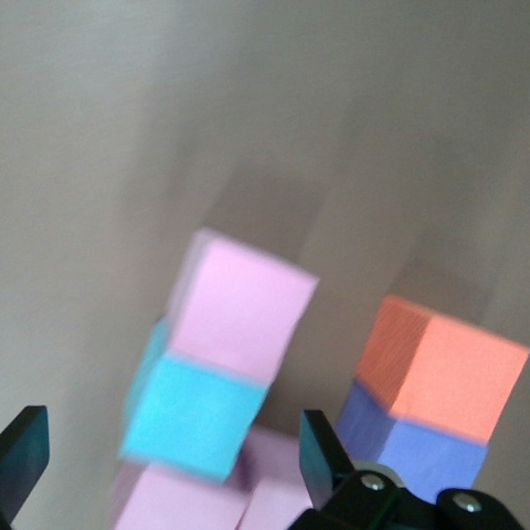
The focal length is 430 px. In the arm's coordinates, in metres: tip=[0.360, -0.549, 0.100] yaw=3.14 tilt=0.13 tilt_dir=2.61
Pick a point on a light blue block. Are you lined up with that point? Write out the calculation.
Light blue block: pixel (192, 414)
Spot straight below the gripper: (169, 376)
Offset right in the picture: about 0.011 m
Offset up in the picture: about -0.022 m
Picture right, in the arm's axes = (cos(yaw), sin(yaw)) = (cos(3.14), sin(3.14)) = (-1.000, 0.002)
Picture up, in the arm's axes = (-sin(yaw), cos(yaw)) = (-0.002, -1.000)
Move = offset right * picture right + offset up * picture up = 0.011 * (-1.000, 0.002) + (-0.022) * (-0.002, -1.000) = (-0.011, 0.022) m
Goal = tip + move = (0.360, -0.549) + (-0.011, 0.022) = (0.349, -0.527) m
Length of the move = sqrt((-0.011)^2 + 0.022^2) = 0.025 m
Lined up (within 0.02 m)? 0.025 >= 0.02, so no
